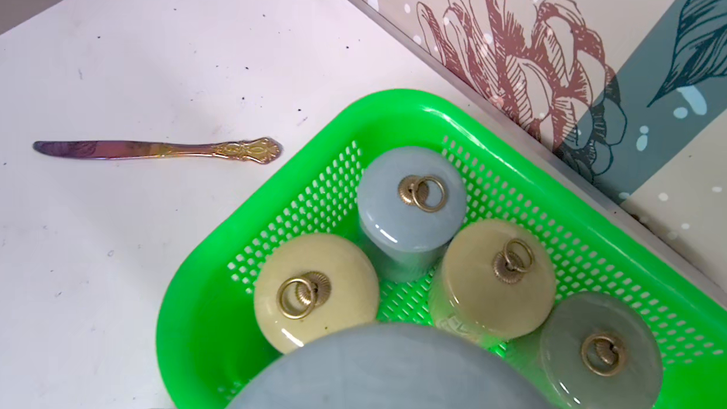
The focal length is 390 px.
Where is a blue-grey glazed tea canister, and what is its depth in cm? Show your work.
Location: (411, 187)
Opposite edges: (360, 220), (466, 207)
Apparent size = √((466 − 360)² + (220 − 207)²) = 107 px
True size ≈ 7.6 cm
Distance from the camera = focal length × true size ÷ apparent size = 390 × 7.6 ÷ 107 = 27.7 cm
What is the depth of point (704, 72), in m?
0.316
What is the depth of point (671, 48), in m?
0.322
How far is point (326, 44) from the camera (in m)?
0.448
